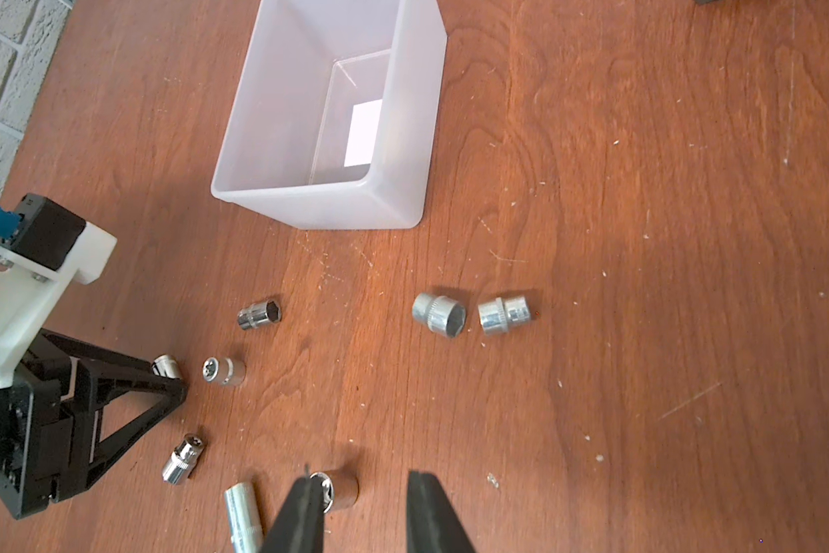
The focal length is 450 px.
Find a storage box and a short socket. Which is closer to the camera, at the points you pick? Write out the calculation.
Storage box: pixel (329, 133), depth ~ 32.3 cm
Short socket: pixel (436, 311), depth ~ 22.5 cm
Depths: 22.5 < 32.3
Answer: short socket
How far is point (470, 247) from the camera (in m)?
0.245
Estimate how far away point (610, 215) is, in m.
0.215
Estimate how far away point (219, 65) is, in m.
0.444
